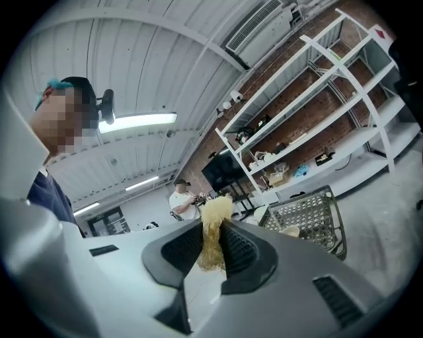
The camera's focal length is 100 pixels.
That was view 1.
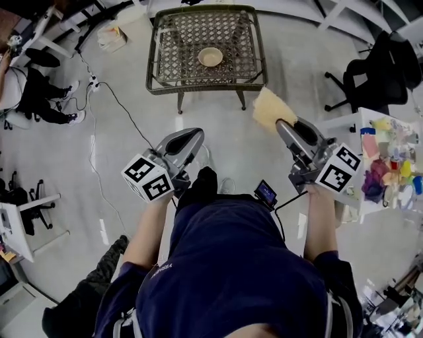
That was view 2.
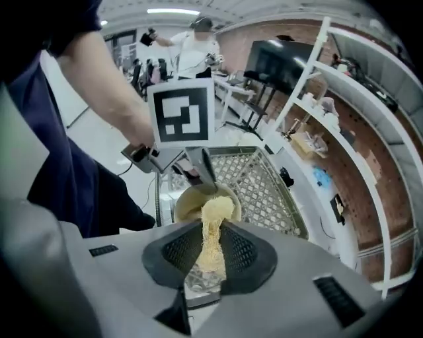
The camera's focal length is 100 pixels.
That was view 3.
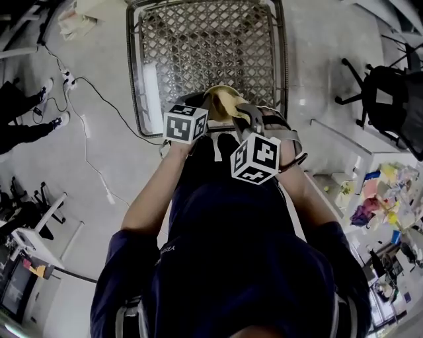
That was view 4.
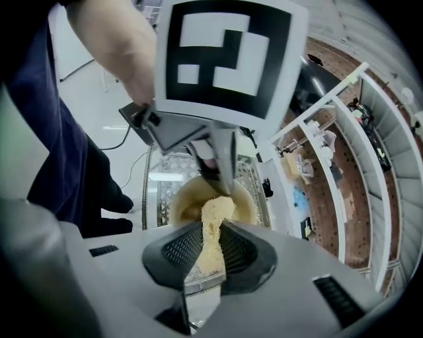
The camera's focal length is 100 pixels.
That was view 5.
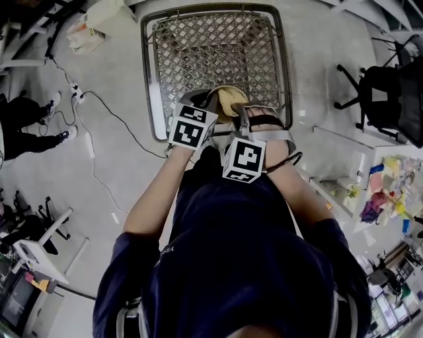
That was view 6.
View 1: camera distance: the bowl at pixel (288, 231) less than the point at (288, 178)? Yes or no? yes
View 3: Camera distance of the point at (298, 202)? That's 0.92 m.
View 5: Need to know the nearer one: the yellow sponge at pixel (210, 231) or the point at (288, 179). It looks like the yellow sponge at pixel (210, 231) is nearer.
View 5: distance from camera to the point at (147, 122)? I'd say 0.07 m.
